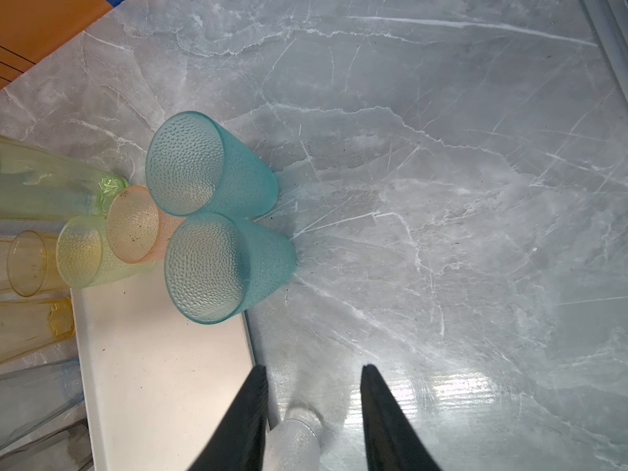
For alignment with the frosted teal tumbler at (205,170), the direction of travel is left.
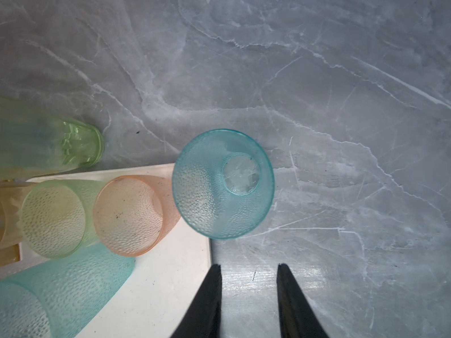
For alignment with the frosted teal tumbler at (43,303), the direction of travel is left.
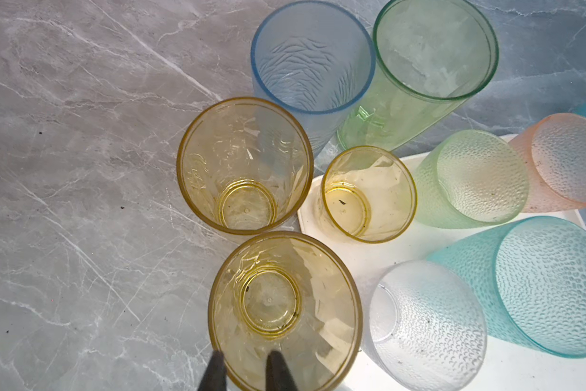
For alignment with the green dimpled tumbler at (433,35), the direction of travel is right.
